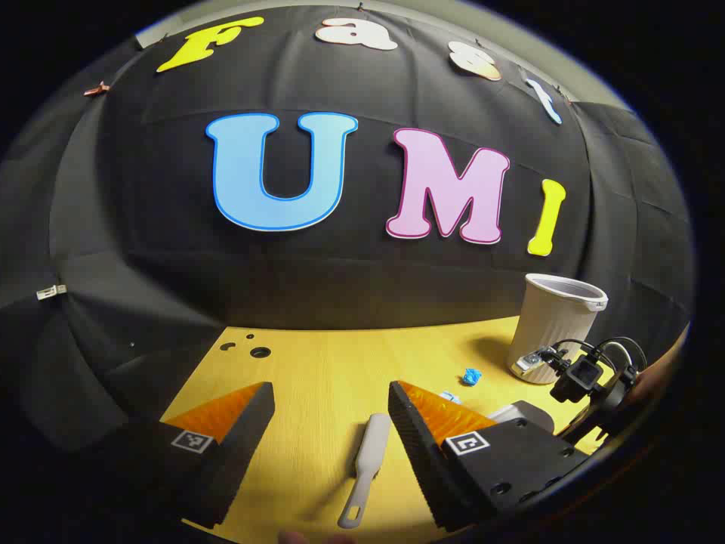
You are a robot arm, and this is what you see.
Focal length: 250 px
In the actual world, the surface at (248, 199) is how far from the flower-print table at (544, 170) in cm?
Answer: No flower-print table in this image
Distance of the yellow desktop at (318, 370) from camera < 92 cm?
Answer: Yes
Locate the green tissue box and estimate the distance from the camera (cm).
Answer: Not in view
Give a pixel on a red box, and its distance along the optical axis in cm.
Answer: No red box in view
Could you estimate how far the surface at (501, 370) is from the camera in cm?
Answer: 49.9 cm
